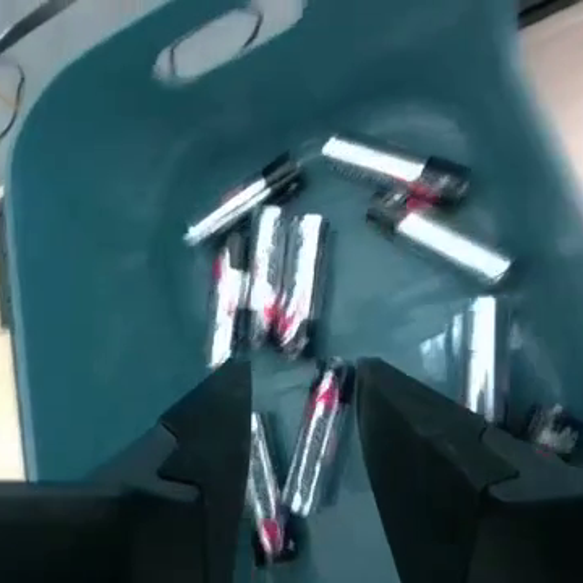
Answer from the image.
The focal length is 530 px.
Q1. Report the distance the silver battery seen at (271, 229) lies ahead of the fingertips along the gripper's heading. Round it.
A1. About 0.09 metres

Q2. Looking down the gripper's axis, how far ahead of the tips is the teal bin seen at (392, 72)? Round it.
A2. About 0.09 metres

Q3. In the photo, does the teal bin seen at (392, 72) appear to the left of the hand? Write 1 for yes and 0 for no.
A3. 0

